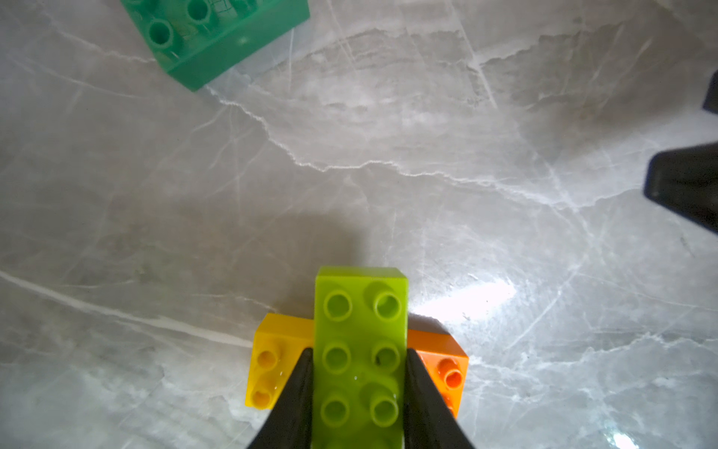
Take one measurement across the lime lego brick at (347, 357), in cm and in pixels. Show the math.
Real size ≈ 3.0 cm
Opposite edges: (313, 357), (405, 359)
Size in the image = √((405 − 313)² + (359 − 357)²) = 92 px
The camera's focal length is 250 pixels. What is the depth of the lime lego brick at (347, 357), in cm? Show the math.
Depth = focal length × real size ÷ size in the image = 250 × 3.0 ÷ 92 = 8.2 cm
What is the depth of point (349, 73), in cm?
11.9
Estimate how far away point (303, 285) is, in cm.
12.6
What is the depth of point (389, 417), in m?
0.081
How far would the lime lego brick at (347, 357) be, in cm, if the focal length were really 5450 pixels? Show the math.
Depth = focal length × real size ÷ size in the image = 5450 × 3.0 ÷ 92 = 177.7 cm
